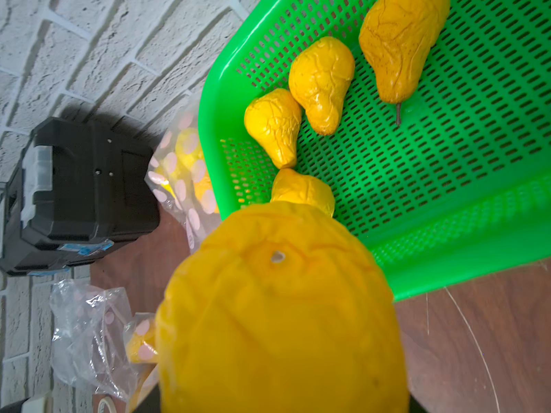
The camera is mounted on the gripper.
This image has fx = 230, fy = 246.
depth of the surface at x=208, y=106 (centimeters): 26.1
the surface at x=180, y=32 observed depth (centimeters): 32.4
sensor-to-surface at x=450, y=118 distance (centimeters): 20.1
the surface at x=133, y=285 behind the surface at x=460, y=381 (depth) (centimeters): 33.6
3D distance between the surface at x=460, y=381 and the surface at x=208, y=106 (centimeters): 34.4
